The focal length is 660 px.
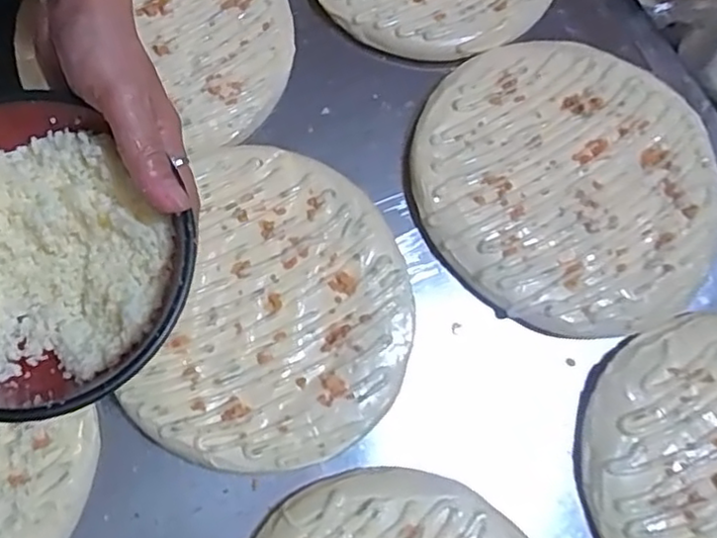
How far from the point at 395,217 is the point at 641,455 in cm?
19.7

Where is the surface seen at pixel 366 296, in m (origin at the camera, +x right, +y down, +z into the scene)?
(0.002, 0.015, 0.445)

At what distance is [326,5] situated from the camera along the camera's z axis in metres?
0.490

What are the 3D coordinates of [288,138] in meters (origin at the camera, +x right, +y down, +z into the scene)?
(-0.051, -0.095, 0.475)

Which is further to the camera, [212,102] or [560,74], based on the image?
[560,74]

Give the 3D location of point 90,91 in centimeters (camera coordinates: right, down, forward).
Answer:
(-11.9, -7.8, 27.0)

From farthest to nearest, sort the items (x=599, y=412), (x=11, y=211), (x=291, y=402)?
(x=599, y=412) > (x=291, y=402) > (x=11, y=211)

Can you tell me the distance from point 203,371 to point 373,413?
4.26 inches

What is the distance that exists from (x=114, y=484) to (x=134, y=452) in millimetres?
21

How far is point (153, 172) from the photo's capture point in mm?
276

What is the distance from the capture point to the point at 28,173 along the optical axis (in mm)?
297

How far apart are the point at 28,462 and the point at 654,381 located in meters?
0.377

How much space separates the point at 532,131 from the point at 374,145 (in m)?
0.108

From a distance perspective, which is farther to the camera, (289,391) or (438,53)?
(438,53)

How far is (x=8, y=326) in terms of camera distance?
307 millimetres

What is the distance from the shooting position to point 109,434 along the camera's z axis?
1.344 ft

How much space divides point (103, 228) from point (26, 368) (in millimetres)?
76

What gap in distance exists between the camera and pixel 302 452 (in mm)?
418

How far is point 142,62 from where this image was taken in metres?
0.289

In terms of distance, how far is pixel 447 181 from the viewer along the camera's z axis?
47.4 centimetres

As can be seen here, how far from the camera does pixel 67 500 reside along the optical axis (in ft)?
1.238

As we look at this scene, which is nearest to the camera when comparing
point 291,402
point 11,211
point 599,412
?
point 11,211

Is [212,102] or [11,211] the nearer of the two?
[11,211]
